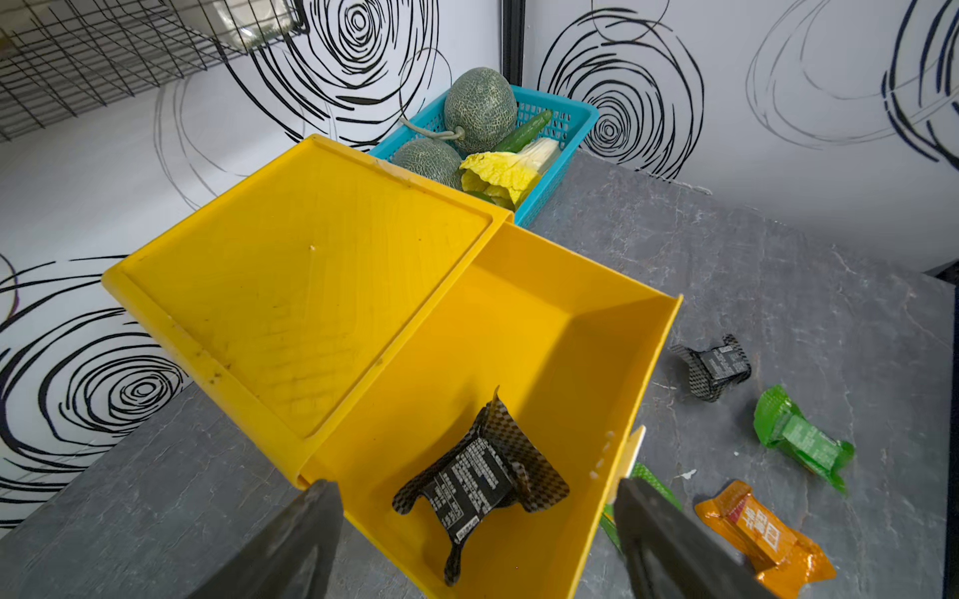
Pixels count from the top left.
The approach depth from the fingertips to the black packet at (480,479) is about 62 mm.
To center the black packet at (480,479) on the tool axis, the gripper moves 2 mm right and 78 mm down.
